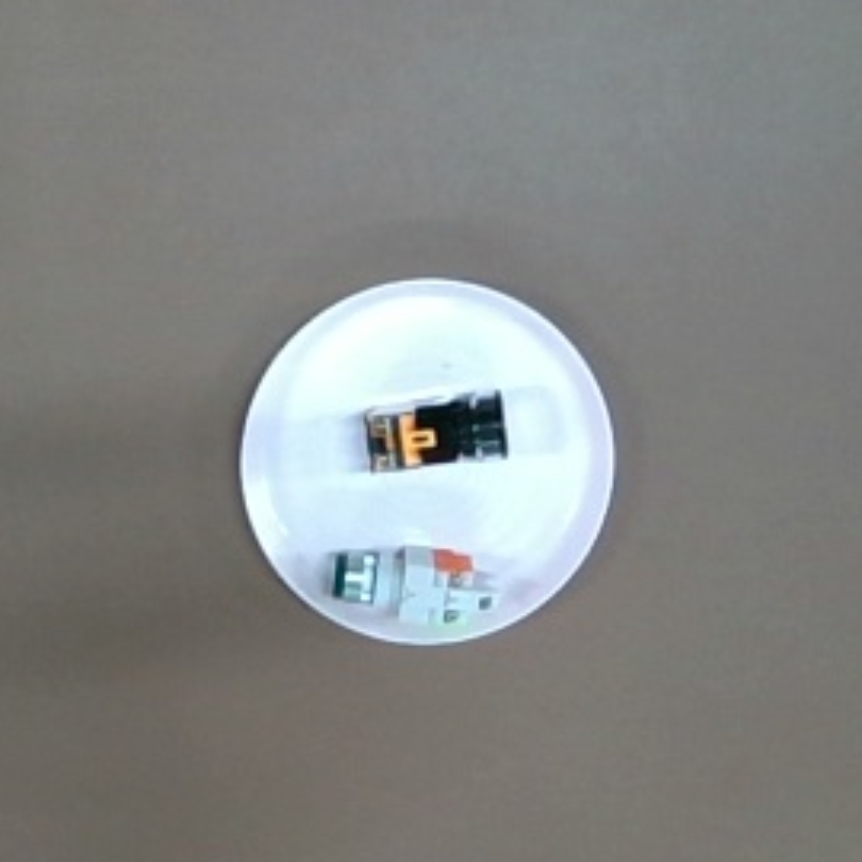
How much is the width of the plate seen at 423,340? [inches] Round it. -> 7 in
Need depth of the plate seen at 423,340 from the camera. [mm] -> 618 mm
